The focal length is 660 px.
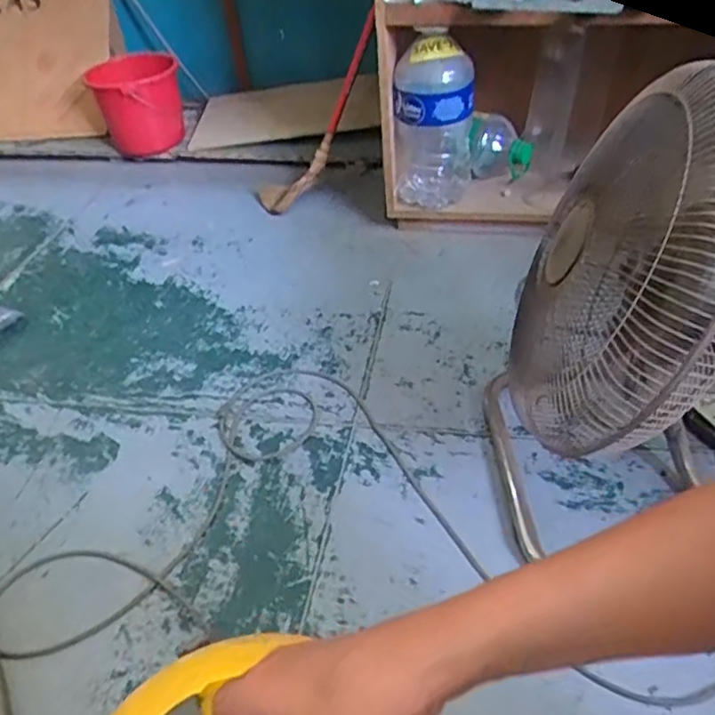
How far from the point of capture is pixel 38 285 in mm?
1536

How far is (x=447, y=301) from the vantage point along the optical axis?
134.7 centimetres

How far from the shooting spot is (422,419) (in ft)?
3.663

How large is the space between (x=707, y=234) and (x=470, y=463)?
0.547 metres

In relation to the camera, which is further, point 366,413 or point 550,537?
point 366,413

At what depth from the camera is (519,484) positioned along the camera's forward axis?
3.234 feet

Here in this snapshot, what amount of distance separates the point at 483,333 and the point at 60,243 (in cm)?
111.1

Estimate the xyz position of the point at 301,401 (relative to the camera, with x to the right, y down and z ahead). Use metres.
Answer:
(-0.101, 0.079, 1.178)

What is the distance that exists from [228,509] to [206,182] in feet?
3.724

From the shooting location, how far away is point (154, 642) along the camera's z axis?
846 millimetres

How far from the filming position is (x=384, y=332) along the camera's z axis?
1299 mm

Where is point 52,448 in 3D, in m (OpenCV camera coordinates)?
(-0.521, 0.156, 1.127)

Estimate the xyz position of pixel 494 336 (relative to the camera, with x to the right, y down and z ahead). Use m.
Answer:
(0.265, -0.040, 1.272)

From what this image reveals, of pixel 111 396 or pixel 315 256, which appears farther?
pixel 315 256

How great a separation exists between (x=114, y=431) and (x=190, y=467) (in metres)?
0.175

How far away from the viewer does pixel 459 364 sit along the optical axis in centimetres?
123.3

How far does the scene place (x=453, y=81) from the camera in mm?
1415

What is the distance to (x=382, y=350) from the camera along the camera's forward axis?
125.7 centimetres

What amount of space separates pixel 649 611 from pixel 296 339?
1034 millimetres

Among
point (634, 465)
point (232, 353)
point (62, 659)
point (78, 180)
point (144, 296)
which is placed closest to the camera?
point (62, 659)

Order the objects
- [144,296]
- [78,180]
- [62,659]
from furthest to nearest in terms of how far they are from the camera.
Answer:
[78,180], [144,296], [62,659]

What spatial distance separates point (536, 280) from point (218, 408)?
1.997 ft

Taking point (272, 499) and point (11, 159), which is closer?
point (272, 499)
